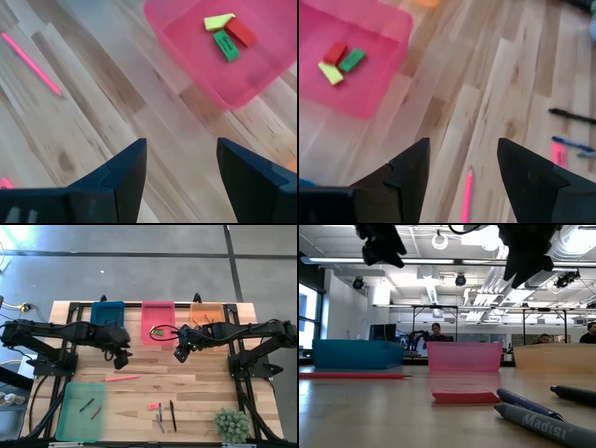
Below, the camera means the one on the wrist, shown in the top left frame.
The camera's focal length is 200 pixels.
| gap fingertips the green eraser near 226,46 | 24.2cm. |
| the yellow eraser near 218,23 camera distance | 31.1cm. |
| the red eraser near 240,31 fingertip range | 26.0cm. |
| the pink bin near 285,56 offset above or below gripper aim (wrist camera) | 2.8cm up. |
